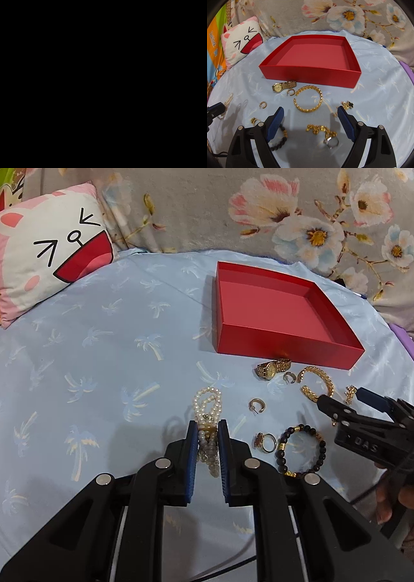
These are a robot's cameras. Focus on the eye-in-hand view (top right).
Q: The surface at (357, 86): more than 24cm from the lens or not? (yes/no)
A: No.
Q: What distance separates the surface at (364, 50) from the camera (centimetres)? Roughly is fine. Number only.
A: 26
Q: How far away does the surface at (372, 109) sit from the point where this was shot (centimetres)? Roughly is fine. Number only.
A: 13
